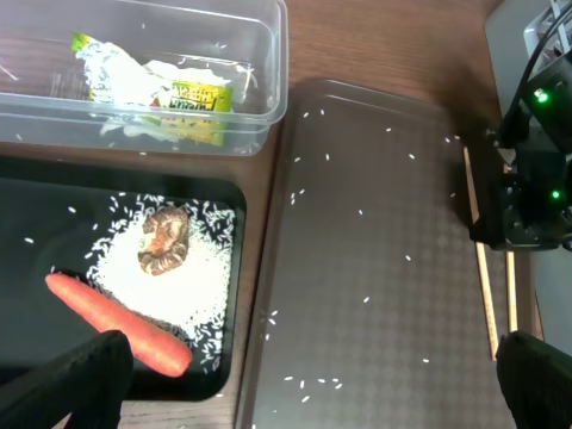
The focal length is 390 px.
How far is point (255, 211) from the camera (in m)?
0.390
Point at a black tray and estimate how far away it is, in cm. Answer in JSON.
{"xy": [6, 327], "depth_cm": 31.5}
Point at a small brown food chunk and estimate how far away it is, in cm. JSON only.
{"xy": [162, 254], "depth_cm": 33.5}
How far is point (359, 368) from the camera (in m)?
0.372
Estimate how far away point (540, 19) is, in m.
0.442
